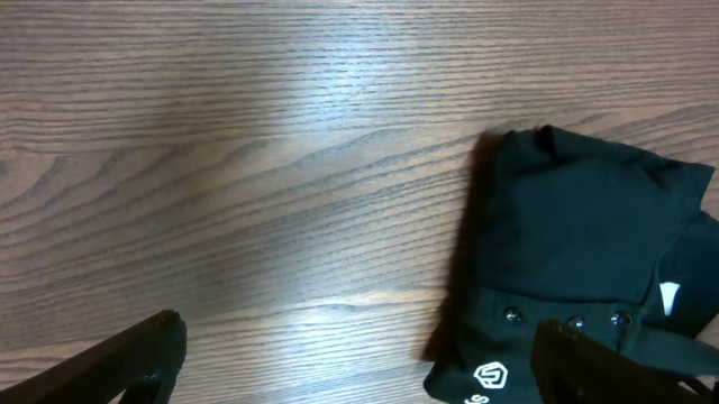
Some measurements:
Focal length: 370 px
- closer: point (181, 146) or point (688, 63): Point (181, 146)
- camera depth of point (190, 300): 25.1 cm
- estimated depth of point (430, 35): 24.0 cm
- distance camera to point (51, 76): 20.3 cm
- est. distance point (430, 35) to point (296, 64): 9.1 cm
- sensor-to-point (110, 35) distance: 20.4 cm
